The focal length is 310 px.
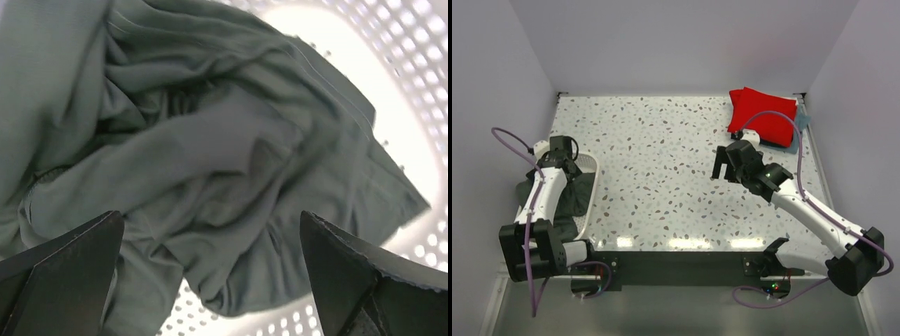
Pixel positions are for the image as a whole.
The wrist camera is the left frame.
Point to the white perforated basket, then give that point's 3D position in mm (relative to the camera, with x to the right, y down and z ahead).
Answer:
(409, 72), at (112, -58, 182)

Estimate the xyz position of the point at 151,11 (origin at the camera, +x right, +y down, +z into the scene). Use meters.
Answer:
(-0.037, -0.079, 0.153)

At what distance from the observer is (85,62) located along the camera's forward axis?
0.155 m

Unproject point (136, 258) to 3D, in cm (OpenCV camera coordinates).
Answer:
(-6.8, 7.0, 23.7)

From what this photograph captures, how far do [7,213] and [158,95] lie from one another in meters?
0.142

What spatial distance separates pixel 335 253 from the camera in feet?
0.335

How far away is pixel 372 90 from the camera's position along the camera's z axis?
207 millimetres

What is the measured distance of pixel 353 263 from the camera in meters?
0.088

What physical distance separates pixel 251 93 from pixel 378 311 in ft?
0.522

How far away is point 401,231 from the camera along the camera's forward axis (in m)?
0.215

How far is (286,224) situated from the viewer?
221mm

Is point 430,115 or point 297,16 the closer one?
point 430,115

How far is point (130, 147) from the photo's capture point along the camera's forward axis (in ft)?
0.596

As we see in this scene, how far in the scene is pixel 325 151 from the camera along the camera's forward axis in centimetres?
20.7

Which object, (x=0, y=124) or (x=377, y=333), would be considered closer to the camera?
(x=377, y=333)

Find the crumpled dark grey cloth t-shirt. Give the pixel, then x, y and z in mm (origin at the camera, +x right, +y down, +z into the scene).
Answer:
(206,135), at (-10, -19, 180)

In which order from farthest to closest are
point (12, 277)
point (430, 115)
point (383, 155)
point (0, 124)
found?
point (383, 155)
point (430, 115)
point (0, 124)
point (12, 277)

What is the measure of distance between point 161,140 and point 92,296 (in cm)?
9.1

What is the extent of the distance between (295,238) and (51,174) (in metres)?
0.174
